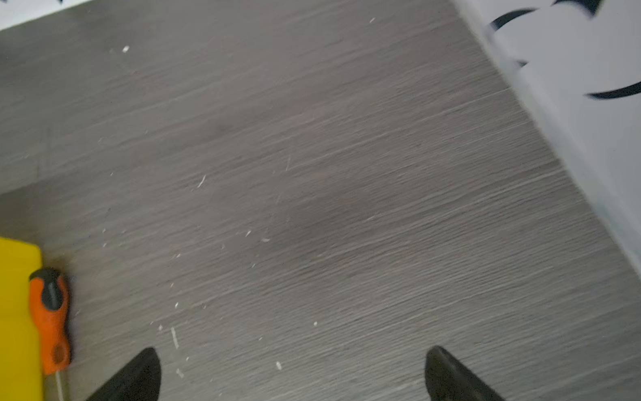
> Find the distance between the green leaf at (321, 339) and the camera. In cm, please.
There isn't a green leaf in this view.
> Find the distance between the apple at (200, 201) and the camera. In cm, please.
I can't see the apple here.
> Give me the direct distance from the spot at pixel (275, 103) to the screwdriver at (50, 316). In cm, please.
27.7 cm.
> How far is the spot at pixel (319, 152) away from the spot at pixel (112, 89), in cm?
26.5 cm.
